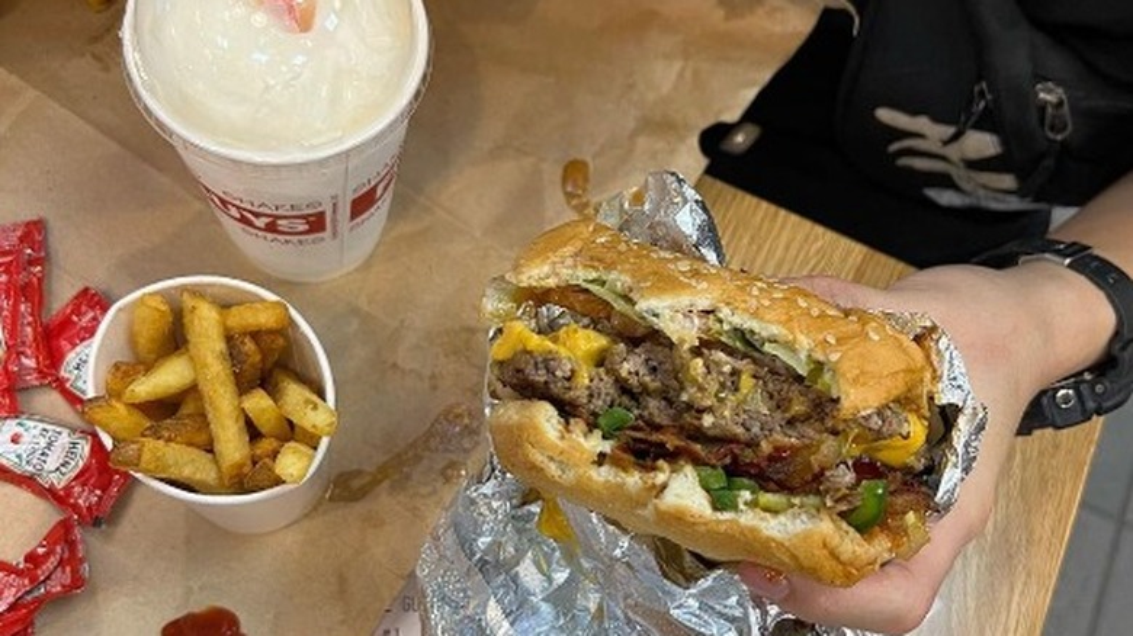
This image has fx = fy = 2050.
Q1. Is the white paper fries cup at column 297, row 357 more than 8 inches in width?
[A] No
[B] Yes
A1. [A] No

Q2. Is the french fry at column 217, row 385 more than 1 inch in width?
[A] Yes
[B] No
A2. [B] No

Q3. Okay, the bottom bun at column 676, row 503 versus the white paper fries cup at column 297, row 357: which one's closer to the camera?
[A] the bottom bun
[B] the white paper fries cup
A3. [A] the bottom bun

Q4. distance camera the french fry at column 217, row 385
[A] 15.6 inches
[B] 9.2 inches
[C] 5.4 inches
[D] 26.7 inches
A4. [D] 26.7 inches

Q5. Straight-line distance, the white paper fries cup at column 297, row 357 to the french fry at column 217, row 385?
[A] 1.5 inches
[B] 2.2 inches
A5. [B] 2.2 inches

Q6. Actual length of the bottom bun at column 676, row 503, please.
[A] 7.3 inches
[B] 2.8 inches
[C] 11.9 inches
[D] 4.5 inches
A6. [D] 4.5 inches

